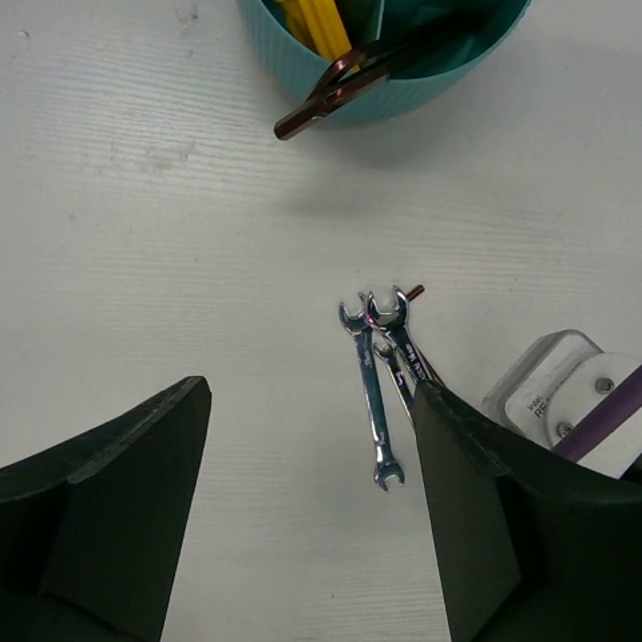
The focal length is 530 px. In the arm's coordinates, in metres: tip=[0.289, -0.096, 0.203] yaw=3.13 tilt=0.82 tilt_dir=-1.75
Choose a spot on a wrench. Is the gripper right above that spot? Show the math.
Wrench: pixel (387, 467)
Spot straight below the gripper: (270, 334)
Error right in the picture ≈ 0.079 m
Error up in the picture ≈ -0.091 m
Picture right, in the arm's axes = (cos(yaw), sin(yaw)) = (cos(3.13), sin(3.13)) = (-1.000, 0.012)
Picture up, in the arm's axes = (-sin(yaw), cos(yaw)) = (-0.012, -1.000)
Move = error right × picture right + error up × picture up = 0.079 × (-1.000, 0.012) + (-0.091) × (-0.012, -1.000) = (-0.078, 0.092) m
Target = tip + move = (0.289, -0.096) + (-0.078, 0.092) = (0.211, -0.004) m
Length of the move = √((-0.078)² + 0.092²) = 0.121 m
Lined up (within 0.02 m)? 0.121 ≥ 0.02, so no
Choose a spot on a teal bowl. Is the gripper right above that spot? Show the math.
Teal bowl: pixel (296, 66)
Spot straight below the gripper: (270, 334)
Error right in the picture ≈ 0.008 m
Error up in the picture ≈ 0.135 m
Picture right, in the arm's axes = (cos(yaw), sin(yaw)) = (cos(3.13), sin(3.13)) = (-1.000, 0.012)
Picture up, in the arm's axes = (-sin(yaw), cos(yaw)) = (-0.012, -1.000)
Move = error right × picture right + error up × picture up = 0.008 × (-1.000, 0.012) + 0.135 × (-0.012, -1.000) = (-0.010, -0.135) m
Target = tip + move = (0.289, -0.096) + (-0.010, -0.135) = (0.279, -0.231) m
Length of the move = √((-0.010)² + (-0.135)²) = 0.135 m
Lined up (within 0.02 m)? 0.135 ≥ 0.02, so no
